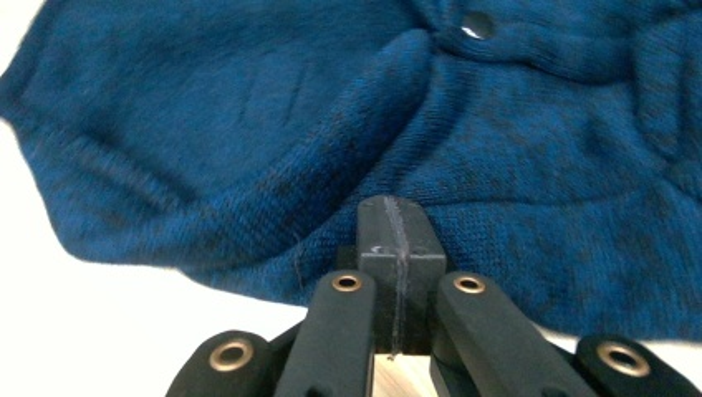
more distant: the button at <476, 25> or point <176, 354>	button at <476, 25>
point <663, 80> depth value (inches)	4.4
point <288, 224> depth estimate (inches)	3.8
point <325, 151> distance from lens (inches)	3.9
